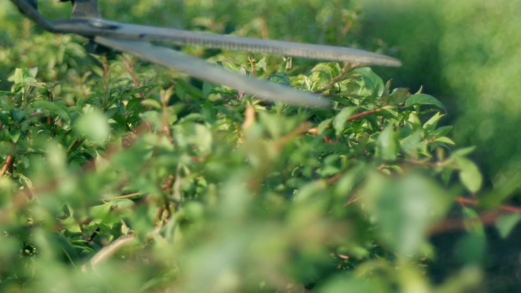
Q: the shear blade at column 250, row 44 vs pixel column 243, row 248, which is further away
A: The shear blade at column 250, row 44 is further away.
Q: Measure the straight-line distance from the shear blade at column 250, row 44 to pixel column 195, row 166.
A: Somewhere around 13.8 cm.
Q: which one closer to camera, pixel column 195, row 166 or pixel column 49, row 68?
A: pixel column 195, row 166
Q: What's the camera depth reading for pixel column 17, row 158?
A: The camera is 79.5 cm from pixel column 17, row 158.
